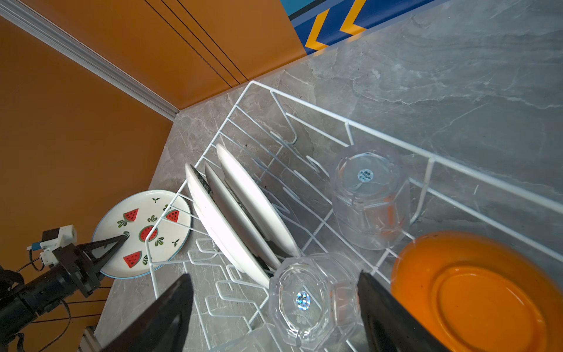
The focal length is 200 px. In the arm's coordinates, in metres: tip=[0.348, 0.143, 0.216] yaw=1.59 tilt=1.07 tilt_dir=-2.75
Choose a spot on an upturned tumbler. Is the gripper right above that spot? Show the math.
Upturned tumbler: at (310, 298)
Going straight down, the gripper lands at: (339, 282)
Error right in the image ≈ -0.024 m
Error up in the image ≈ -0.012 m
Image right, in the arm's axes = (cos(yaw), sin(yaw)) = (cos(1.59), sin(1.59)) = (-0.019, 1.000)
Image up, in the arm's axes = (-sin(yaw), cos(yaw)) = (-1.000, -0.019)
Move = error right * image right + error up * image up = -0.024 * (-0.019, 1.000) + (-0.012) * (-1.000, -0.019) = (0.012, -0.024) m
New position = tip + move = (0.348, 0.143) + (0.012, -0.024) = (0.360, 0.119) m
Distance to move = sqrt(0.012^2 + (-0.024)^2) = 0.027 m
Lined up (within 0.02 m)? 0.027 >= 0.02, so no
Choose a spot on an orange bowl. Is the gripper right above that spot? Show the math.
Orange bowl: at (475, 292)
Going straight down, the gripper lands at: (339, 282)
Error right in the image ≈ 0.089 m
Error up in the image ≈ -0.008 m
Image right, in the arm's axes = (cos(yaw), sin(yaw)) = (cos(1.59), sin(1.59)) = (-0.019, 1.000)
Image up, in the arm's axes = (-sin(yaw), cos(yaw)) = (-1.000, -0.019)
Move = error right * image right + error up * image up = 0.089 * (-0.019, 1.000) + (-0.008) * (-1.000, -0.019) = (0.006, 0.089) m
New position = tip + move = (0.348, 0.143) + (0.006, 0.089) = (0.354, 0.232) m
Distance to move = sqrt(0.006^2 + 0.089^2) = 0.089 m
Lined up (within 0.02 m)? 0.089 >= 0.02, so no
